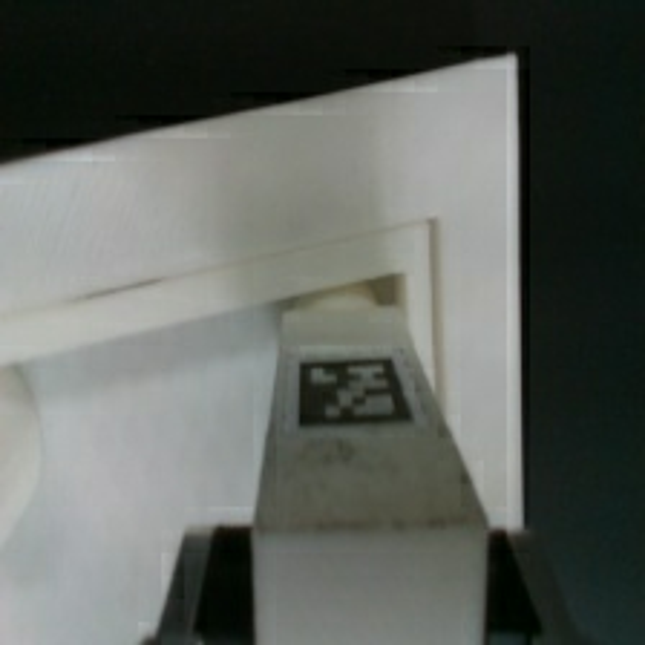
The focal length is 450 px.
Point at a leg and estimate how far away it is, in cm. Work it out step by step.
Position in the image: (361, 462)
Edges: (263, 465), (465, 465)
Size in the image = 465 - 263 = 202 px
Real size ≈ 3.0 cm
Distance = focal length × real size / size in the image = 450 × 3.0 / 202 = 6.7 cm
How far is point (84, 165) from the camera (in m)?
0.111
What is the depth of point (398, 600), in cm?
6.2
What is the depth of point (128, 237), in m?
0.114
